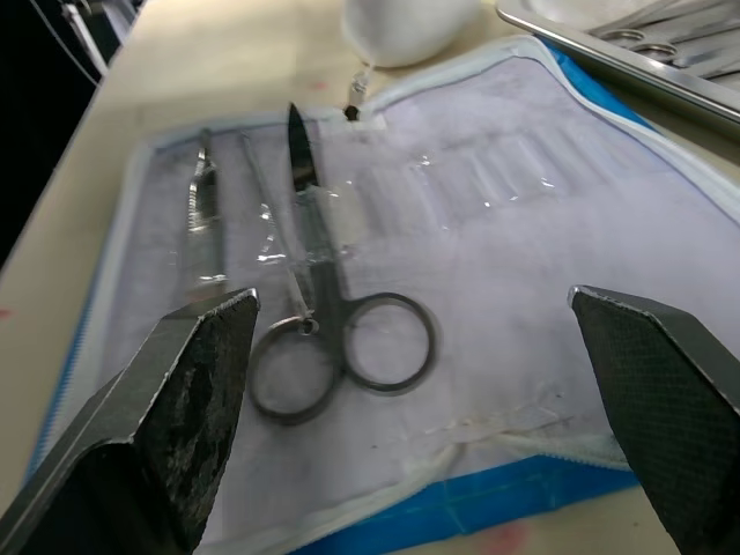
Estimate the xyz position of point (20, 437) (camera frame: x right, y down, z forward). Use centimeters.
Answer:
(-8.1, 3.8, 10.3)

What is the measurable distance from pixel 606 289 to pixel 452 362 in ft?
0.12

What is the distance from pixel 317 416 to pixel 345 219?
0.207ft

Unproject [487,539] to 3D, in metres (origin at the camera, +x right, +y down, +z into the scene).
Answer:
(0.020, 0.046, 0.077)

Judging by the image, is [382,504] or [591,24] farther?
[591,24]

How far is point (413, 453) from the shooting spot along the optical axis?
87 mm

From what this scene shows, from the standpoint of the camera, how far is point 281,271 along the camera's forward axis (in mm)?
125

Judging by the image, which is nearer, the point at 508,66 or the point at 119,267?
the point at 119,267

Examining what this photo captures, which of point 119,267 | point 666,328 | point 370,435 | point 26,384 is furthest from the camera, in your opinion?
point 119,267

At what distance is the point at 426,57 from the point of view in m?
0.20

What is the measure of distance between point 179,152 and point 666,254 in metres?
0.17

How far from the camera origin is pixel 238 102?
0.702 ft

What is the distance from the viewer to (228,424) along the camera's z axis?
8.0 cm

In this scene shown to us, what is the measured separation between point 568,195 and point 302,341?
0.09 metres

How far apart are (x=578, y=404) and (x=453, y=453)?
0.03 m

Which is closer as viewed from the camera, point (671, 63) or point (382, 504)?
point (382, 504)

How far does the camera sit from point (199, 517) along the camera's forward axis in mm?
68

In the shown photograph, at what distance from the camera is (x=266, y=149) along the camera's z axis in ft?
0.56

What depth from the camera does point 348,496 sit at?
0.08m

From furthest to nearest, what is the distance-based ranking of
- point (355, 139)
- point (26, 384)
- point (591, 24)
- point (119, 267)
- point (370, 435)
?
point (591, 24) → point (355, 139) → point (119, 267) → point (26, 384) → point (370, 435)

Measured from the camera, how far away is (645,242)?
0.372 feet

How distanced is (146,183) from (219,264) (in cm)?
6.5

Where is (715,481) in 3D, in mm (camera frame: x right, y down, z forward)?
(47, 28, 61)
